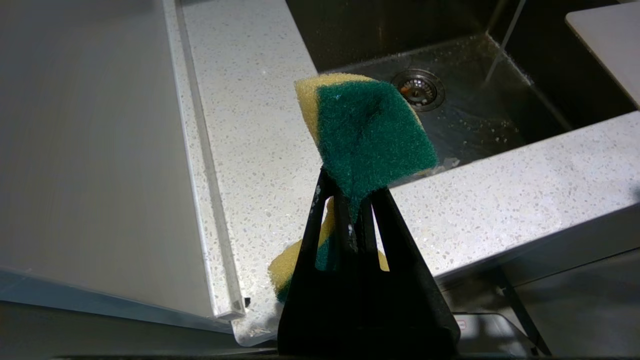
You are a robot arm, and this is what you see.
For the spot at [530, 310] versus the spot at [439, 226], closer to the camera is the spot at [439, 226].
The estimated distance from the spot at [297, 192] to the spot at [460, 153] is 15.8 inches.
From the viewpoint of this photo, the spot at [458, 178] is 13.8 inches away.
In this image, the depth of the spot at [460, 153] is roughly 24.5 inches.
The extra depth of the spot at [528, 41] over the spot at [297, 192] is 12.9 inches.
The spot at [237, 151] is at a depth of 15.2 inches.
